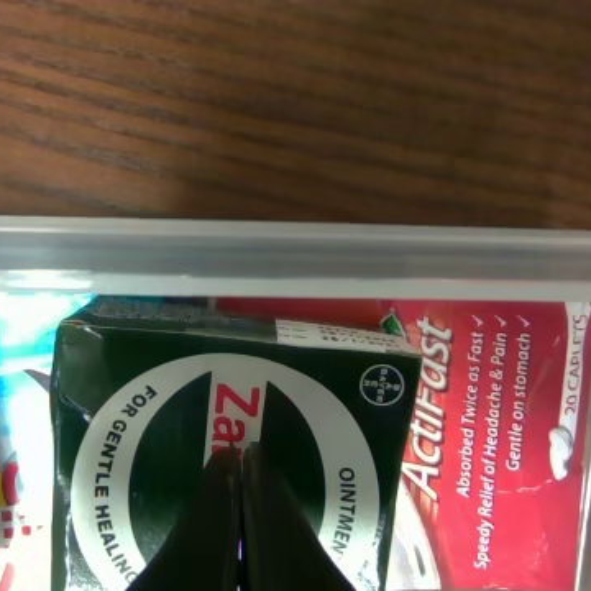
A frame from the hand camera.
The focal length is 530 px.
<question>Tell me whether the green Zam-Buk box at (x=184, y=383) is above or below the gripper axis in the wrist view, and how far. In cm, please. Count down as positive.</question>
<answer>-1.4</answer>
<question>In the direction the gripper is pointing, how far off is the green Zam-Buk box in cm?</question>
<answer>1.3</answer>
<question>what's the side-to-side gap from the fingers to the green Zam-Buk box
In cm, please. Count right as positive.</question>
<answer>-1.0</answer>
